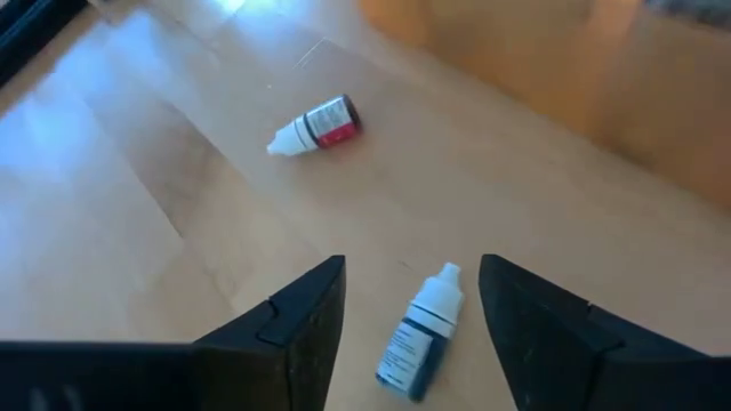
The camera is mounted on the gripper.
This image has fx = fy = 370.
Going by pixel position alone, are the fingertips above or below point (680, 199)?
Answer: below
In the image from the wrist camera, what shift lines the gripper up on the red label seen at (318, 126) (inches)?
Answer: left: 1.4 in, up: 1.3 in
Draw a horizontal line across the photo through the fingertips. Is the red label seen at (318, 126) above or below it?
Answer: above
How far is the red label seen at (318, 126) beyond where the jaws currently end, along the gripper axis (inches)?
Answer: 3.3 in
